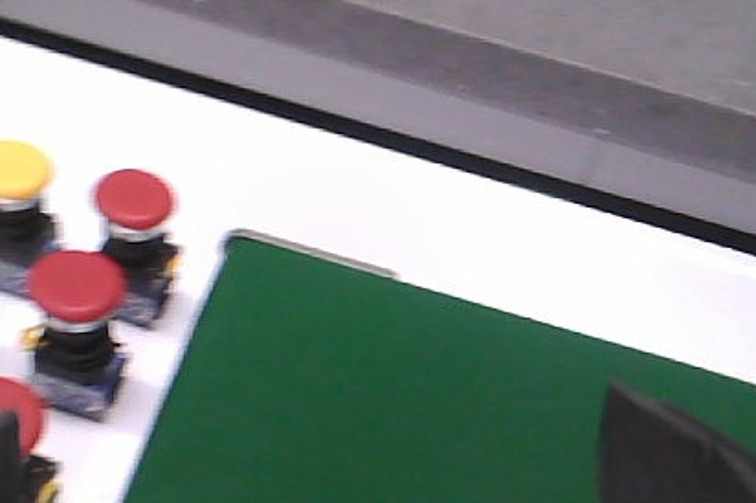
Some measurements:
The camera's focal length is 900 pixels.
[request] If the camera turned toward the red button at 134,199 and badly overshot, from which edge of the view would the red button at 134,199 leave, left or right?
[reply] right
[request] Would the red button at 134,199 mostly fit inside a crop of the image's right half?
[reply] no
